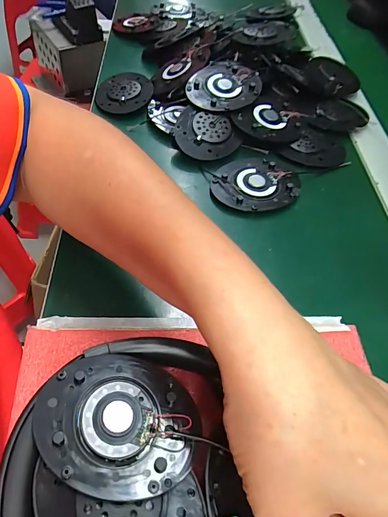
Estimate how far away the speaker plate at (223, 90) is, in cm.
38.7
